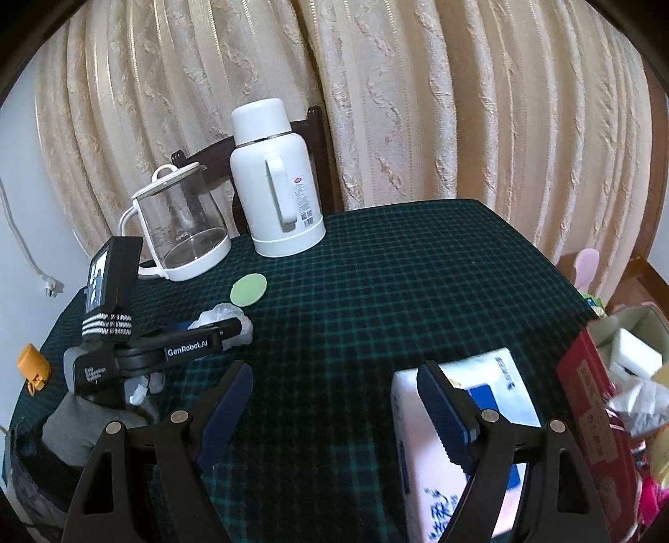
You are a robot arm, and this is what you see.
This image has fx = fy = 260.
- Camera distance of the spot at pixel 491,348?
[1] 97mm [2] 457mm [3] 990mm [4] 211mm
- 4
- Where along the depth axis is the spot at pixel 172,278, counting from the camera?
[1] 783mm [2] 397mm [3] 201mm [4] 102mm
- 2
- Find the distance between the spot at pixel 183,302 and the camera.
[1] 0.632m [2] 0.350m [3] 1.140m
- 2
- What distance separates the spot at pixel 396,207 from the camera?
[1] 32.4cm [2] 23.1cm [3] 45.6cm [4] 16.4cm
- 3
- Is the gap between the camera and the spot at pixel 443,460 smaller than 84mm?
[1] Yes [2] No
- 2
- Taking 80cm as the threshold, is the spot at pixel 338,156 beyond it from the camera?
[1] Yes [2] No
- 2
